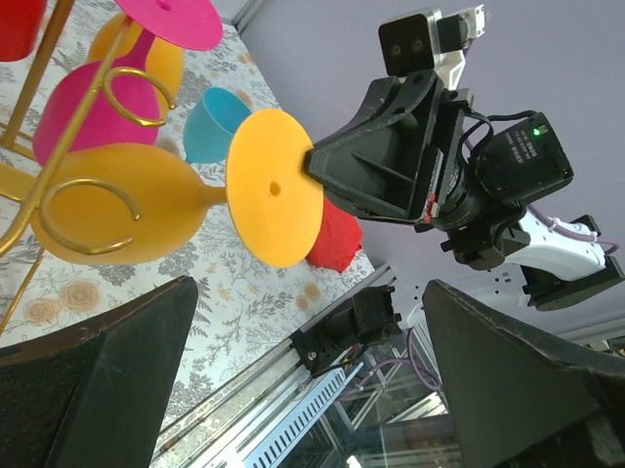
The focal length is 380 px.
- The gold rack leg at [29, 277] is fixed in place; which horizontal direction should the blue bowl at [209, 136] be shifted to reach it? Format: JSON
- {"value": "left"}
- If someone slid the blue bowl at [209, 136] over to the gold rack leg at [29, 277], would it travel up or down in the frame? Format: JSON
- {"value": "down"}
